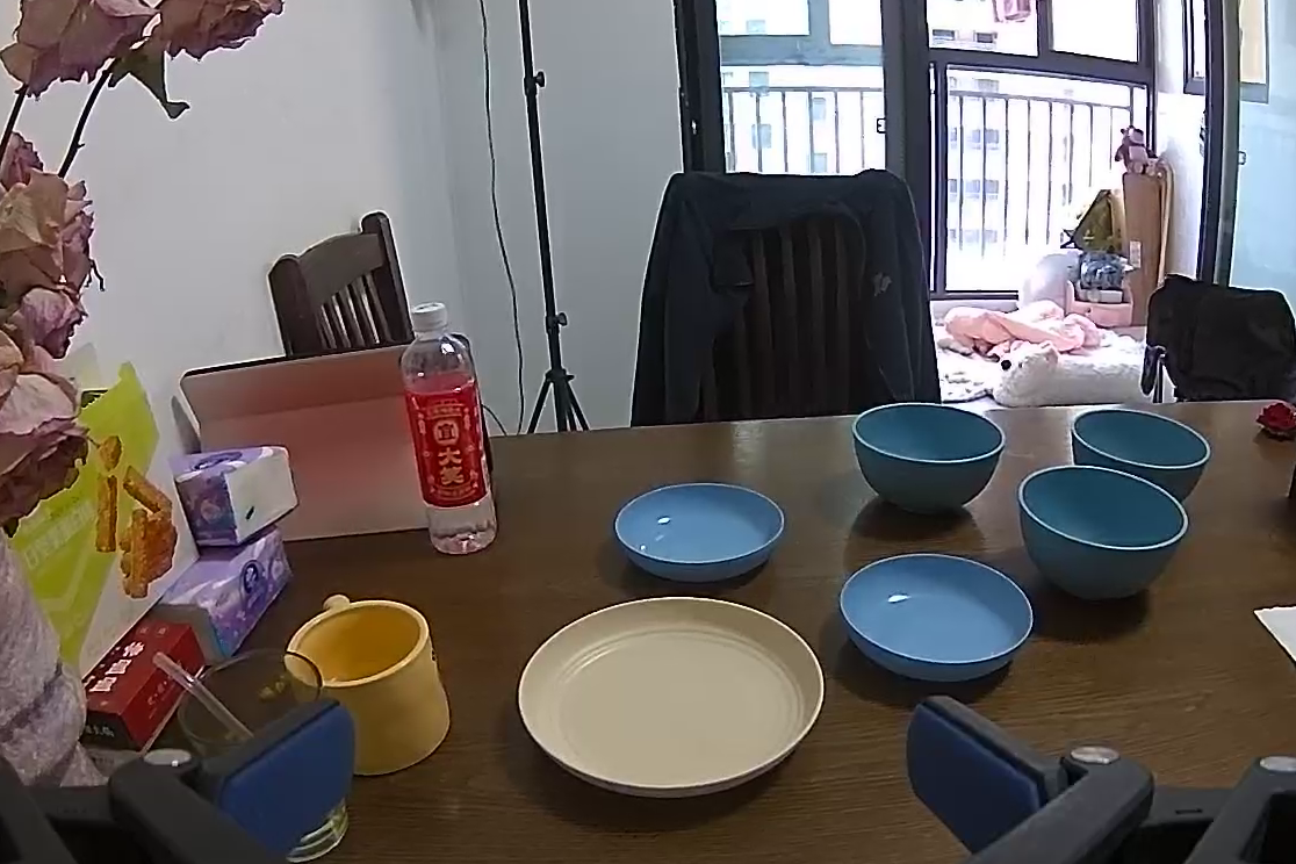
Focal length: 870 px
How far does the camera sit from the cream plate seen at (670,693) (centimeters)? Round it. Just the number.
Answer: 58
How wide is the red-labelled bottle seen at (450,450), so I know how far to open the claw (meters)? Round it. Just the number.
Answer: 0.07
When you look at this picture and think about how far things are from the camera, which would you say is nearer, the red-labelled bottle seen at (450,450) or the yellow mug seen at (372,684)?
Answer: yellow mug
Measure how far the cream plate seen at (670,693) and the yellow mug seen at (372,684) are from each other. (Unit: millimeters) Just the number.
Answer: 200
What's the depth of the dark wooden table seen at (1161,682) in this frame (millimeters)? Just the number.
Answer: 545
